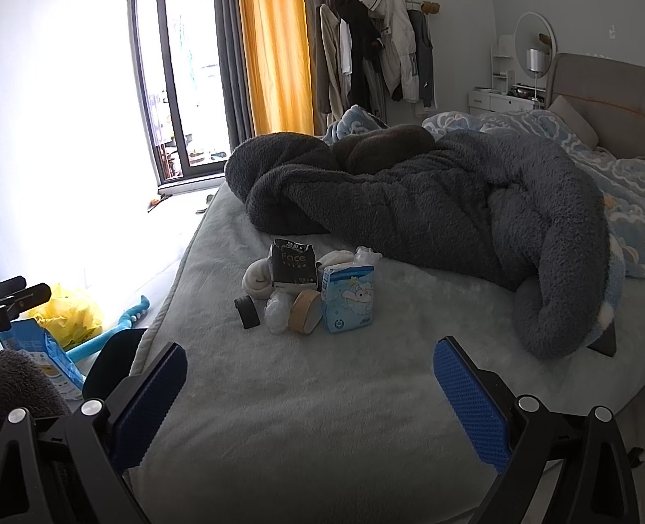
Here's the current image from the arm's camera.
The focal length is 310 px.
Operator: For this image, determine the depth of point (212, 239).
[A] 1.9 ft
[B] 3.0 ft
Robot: [A] 1.9 ft
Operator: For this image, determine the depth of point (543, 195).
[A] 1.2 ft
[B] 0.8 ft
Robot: [B] 0.8 ft
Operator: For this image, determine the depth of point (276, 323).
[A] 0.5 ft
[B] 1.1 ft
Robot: [B] 1.1 ft
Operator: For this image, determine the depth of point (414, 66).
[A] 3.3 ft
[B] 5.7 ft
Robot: [B] 5.7 ft
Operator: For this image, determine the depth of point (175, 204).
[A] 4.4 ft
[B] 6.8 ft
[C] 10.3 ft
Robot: [B] 6.8 ft
